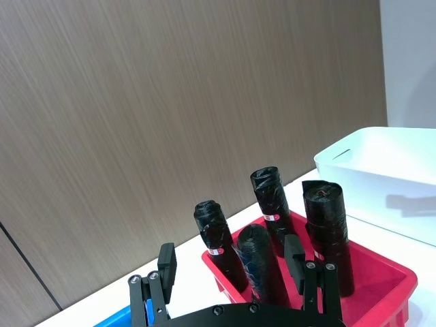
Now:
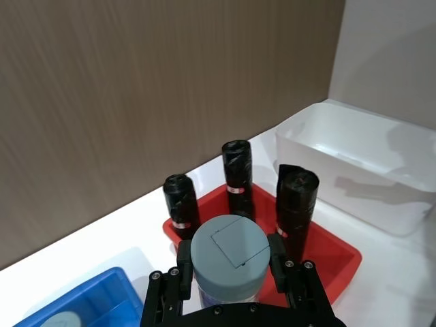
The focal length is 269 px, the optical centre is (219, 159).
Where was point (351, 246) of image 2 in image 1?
[402, 267]
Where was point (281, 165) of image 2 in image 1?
[303, 182]
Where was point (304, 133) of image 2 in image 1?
[353, 160]
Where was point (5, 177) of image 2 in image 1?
[79, 217]
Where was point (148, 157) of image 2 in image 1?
[196, 197]
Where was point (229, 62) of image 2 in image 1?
[263, 104]
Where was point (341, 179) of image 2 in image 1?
[392, 197]
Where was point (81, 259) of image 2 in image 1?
hidden
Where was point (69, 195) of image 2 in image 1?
[129, 234]
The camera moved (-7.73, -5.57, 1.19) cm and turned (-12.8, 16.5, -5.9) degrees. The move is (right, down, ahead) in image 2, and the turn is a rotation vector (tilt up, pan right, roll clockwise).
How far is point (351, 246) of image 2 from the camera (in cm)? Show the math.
In image 1: (402, 267)
Lens distortion: small
Corrected for the turn = (402, 267) rotated by (12.8, -16.5, 5.9) degrees = (291, 204)
Shift in x = 291 − 351 = -60 px
Pixels from centre = 291 − 219 = 72 px
Depth = (focal length × move right − pixels from centre × move ahead) / shift = (269 × (-7.73) − 72 × 1.19) / (-60) = (-2079.37 − 85.68) / (-60) = -2165.05 / (-60) = 36.1 cm
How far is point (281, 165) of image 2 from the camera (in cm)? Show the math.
In image 1: (303, 182)
Lens distortion: small
Corrected for the turn = (303, 182) rotated by (12.8, -16.5, 5.9) degrees = (223, 126)
Shift in x = 223 − 281 = -58 px
Pixels from centre = 223 − 219 = 4 px
Depth = (focal length × move right − pixels from centre × move ahead) / shift = (269 × (-7.73) − 4 × 1.19) / (-58) = (-2079.37 − 4.76) / (-58) = -2084.13 / (-58) = 35.9 cm
